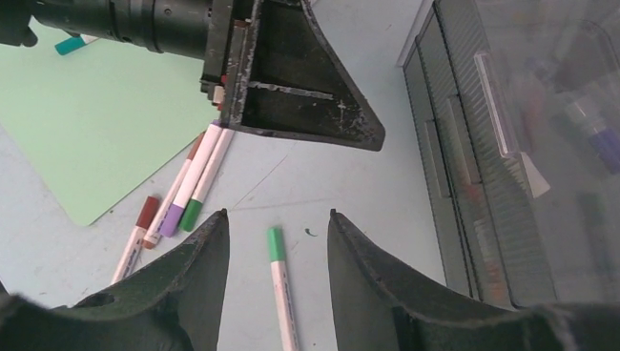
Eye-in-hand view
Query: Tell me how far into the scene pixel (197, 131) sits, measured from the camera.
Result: Approx. 411 mm.
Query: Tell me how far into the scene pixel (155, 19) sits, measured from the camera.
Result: Approx. 215 mm.
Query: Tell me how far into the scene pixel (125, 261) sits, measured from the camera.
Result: Approx. 365 mm.
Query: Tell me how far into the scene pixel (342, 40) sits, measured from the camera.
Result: Approx. 448 mm.
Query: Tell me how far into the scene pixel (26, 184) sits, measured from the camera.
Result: Approx. 391 mm.
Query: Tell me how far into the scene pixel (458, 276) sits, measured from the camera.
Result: Approx. 347 mm.
